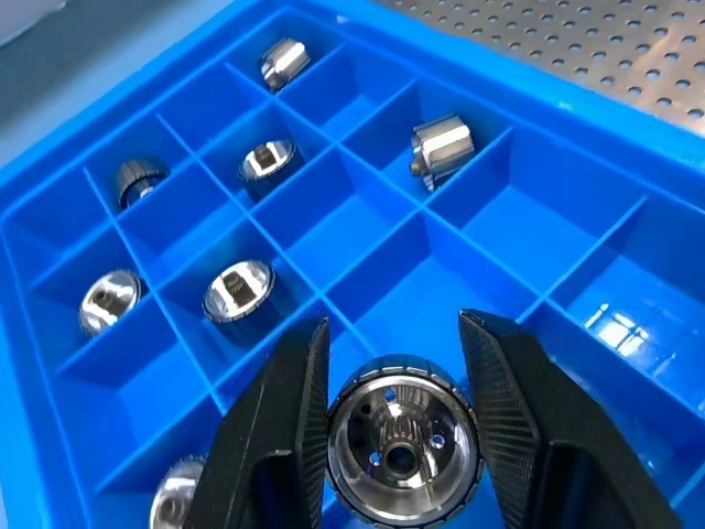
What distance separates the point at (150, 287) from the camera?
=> 20.1cm, roughly.
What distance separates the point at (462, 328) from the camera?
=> 10.7cm, roughly.
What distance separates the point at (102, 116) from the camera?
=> 23.4cm, roughly.
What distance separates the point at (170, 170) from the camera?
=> 26.2cm, roughly.
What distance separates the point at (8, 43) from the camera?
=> 46.3cm, roughly.
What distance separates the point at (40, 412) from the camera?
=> 15.7cm, roughly.
